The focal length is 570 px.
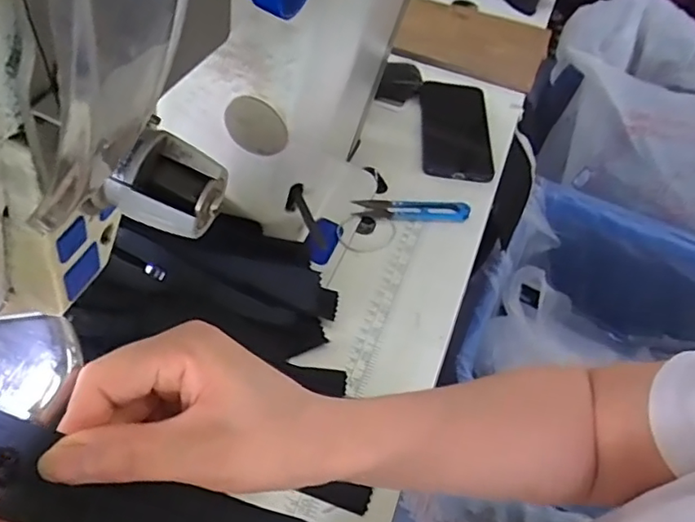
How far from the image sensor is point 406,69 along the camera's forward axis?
756mm

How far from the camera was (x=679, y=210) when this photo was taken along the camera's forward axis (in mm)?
897

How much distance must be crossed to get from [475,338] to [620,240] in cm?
37.6

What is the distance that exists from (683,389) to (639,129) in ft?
2.382

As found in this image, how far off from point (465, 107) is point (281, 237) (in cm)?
37.1

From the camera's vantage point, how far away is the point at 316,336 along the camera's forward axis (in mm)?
479

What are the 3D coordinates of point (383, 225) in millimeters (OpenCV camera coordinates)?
(36, -35, 573)

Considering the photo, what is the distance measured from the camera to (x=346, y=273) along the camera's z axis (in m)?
0.525

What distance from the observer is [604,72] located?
1.076m

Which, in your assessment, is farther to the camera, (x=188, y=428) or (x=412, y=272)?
(x=412, y=272)

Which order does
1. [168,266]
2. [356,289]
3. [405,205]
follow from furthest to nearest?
[405,205]
[356,289]
[168,266]

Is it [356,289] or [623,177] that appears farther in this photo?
[623,177]

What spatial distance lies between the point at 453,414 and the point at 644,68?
3.326 ft

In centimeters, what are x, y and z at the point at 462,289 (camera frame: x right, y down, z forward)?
(10.7, 2.6, 53.5)

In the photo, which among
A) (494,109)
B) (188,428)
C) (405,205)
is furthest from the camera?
(494,109)

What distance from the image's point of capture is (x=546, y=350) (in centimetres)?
74.7

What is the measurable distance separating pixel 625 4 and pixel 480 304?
0.688 metres

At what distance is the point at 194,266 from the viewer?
1.405 ft

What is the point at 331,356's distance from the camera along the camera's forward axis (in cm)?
47.0

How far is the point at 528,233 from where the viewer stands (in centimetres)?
92.3

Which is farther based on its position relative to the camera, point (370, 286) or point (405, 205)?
point (405, 205)

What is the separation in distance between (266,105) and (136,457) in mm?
249

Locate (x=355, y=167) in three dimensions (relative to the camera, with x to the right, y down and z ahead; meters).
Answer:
(0.008, -0.102, 0.627)
